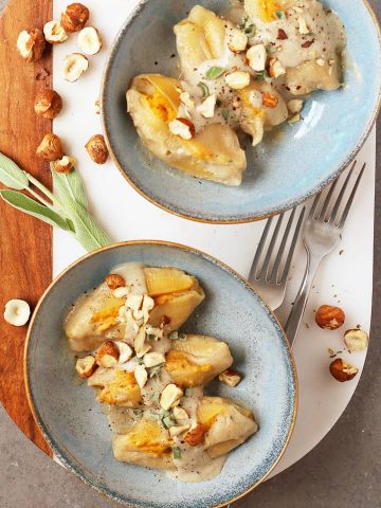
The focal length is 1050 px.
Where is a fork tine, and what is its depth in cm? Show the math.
Location: (292, 247)
Endpoints: (280, 284), (304, 206)
Apparent size = sqrt((304 - 280)**2 + (284 - 206)**2) = 82 px
Actual size ~ 4.7 cm
Depth = focal length * actual size / apparent size = 1050 * 4.7 / 82 = 60.2 cm
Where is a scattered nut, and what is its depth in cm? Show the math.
Location: (31, 44)
Endpoints: (30, 60), (33, 29)
Apparent size = sqrt((33 - 30)**2 + (60 - 29)**2) = 31 px
Actual size ~ 1.8 cm
Depth = focal length * actual size / apparent size = 1050 * 1.8 / 31 = 61.0 cm
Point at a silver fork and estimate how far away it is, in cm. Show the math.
Location: (321, 241)
Endpoints: (287, 337), (355, 161)
Apparent size = sqrt((355 - 287)**2 + (337 - 161)**2) = 189 px
Actual size ~ 11.0 cm
Depth = focal length * actual size / apparent size = 1050 * 11.0 / 189 = 61.1 cm
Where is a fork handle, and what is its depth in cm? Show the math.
Location: (302, 298)
Endpoints: (290, 346), (314, 256)
Apparent size = sqrt((314 - 290)**2 + (346 - 256)**2) = 93 px
Actual size ~ 5.5 cm
Depth = focal length * actual size / apparent size = 1050 * 5.5 / 93 = 62.1 cm
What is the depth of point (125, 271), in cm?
57.5
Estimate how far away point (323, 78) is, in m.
0.571
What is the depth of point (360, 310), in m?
0.619
